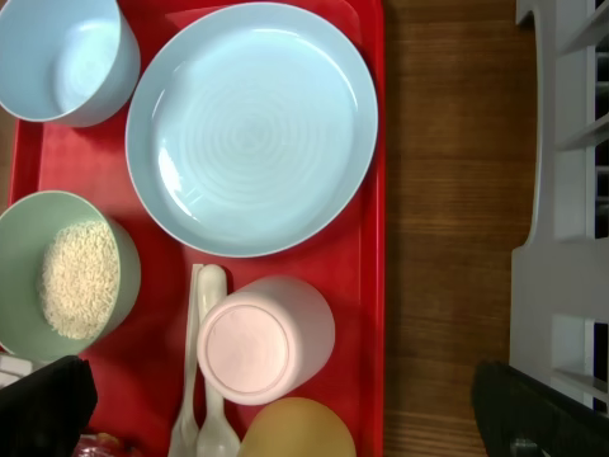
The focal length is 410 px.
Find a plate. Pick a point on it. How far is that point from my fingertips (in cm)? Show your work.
Where the fingertips would meet: pixel (281, 378), depth ≈ 9.5 cm
Plate: pixel (251, 127), depth ≈ 30.9 cm
Forward = object depth − fingertip depth = 30.9 − 9.5 = 21.4 cm
Right of the fingertips ≈ -2.3 cm
Down from the fingertips ≈ -11.0 cm
Distance = √(forward² + right² + down²) = √(21.4² + (-2.3)² + (-11.0)²) = 24.2 cm
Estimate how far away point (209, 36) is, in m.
0.313
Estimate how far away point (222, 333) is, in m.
0.210
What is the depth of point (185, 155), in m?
0.318
